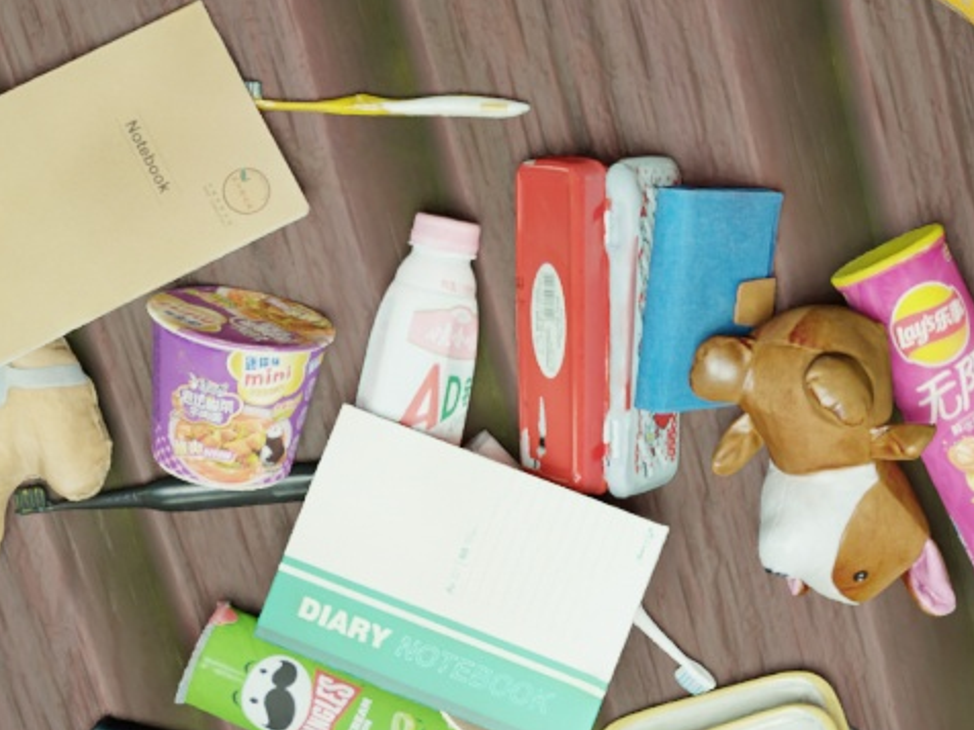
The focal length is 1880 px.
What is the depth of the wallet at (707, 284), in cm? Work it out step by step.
Edges: (720, 186), (689, 411)
Real size ~ 13.5 cm
Size in pixels = sqrt((720 - 689)**2 + (411 - 186)**2) = 227 px
Depth = focal length * real size / size in pixels = 1880 * 13.5 / 227 = 111.8 cm
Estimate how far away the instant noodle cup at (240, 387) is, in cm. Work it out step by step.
Edges: (240, 288), (240, 490)
Real size ~ 12.3 cm
Size in pixels = 490 - 288 = 202 px
Depth = focal length * real size / size in pixels = 1880 * 12.3 / 202 = 114.5 cm
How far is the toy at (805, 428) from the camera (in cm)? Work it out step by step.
Edges: (769, 278), (936, 616)
Real size ~ 22.2 cm
Size in pixels = sqrt((936 - 769)**2 + (616 - 278)**2) = 377 px
Depth = focal length * real size / size in pixels = 1880 * 22.2 / 377 = 110.7 cm
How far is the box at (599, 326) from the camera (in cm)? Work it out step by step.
Edges: (597, 159), (597, 496)
Real size ~ 20.4 cm
Size in pixels = 496 - 159 = 337 px
Depth = focal length * real size / size in pixels = 1880 * 20.4 / 337 = 113.8 cm
